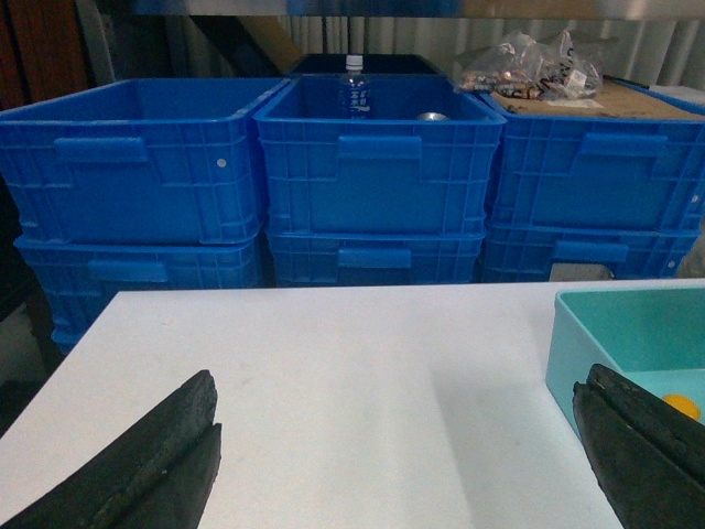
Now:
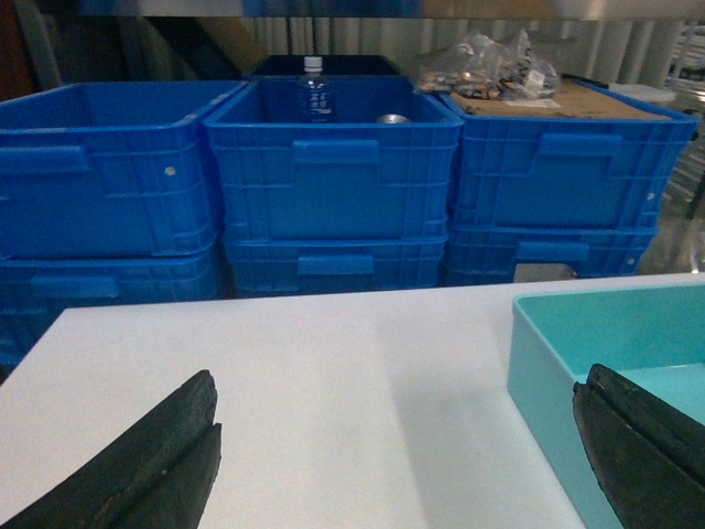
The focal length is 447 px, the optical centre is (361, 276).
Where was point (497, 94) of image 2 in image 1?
[537, 93]
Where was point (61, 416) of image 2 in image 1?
[118, 390]
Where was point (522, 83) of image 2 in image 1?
[563, 83]
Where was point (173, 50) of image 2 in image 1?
[215, 48]
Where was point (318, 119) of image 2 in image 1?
[358, 116]
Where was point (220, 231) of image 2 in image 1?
[264, 223]
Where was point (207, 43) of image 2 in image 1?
[248, 41]
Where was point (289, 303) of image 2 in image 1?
[329, 294]
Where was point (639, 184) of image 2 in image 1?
[683, 186]
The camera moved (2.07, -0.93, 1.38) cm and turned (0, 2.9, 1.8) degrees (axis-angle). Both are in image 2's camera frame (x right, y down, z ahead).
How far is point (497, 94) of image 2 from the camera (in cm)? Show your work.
In image 1: (537, 93)
Lens distortion: small
Corrected for the turn = (537, 93) rotated by (0, -2.9, -1.8) degrees = (506, 91)
Shift in x = 506 − 497 = 9 px, too small to triangulate
Depth by eye ≈ 75.4 cm
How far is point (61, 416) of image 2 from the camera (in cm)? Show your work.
In image 1: (118, 390)
Lens distortion: small
Corrected for the turn = (118, 390) rotated by (0, -2.9, -1.8) degrees = (92, 402)
Shift in x = 92 − 61 = 31 px
Pixels from centre = 92 − 361 = -269 px
Depth = (focal length × move right − pixels from centre × move ahead) ÷ shift = (447 × 2.07 − (-269) × 1.38) ÷ 31 = (925.29 − (-371.22)) ÷ 31 = 1296.51 ÷ 31 = 41.8 cm
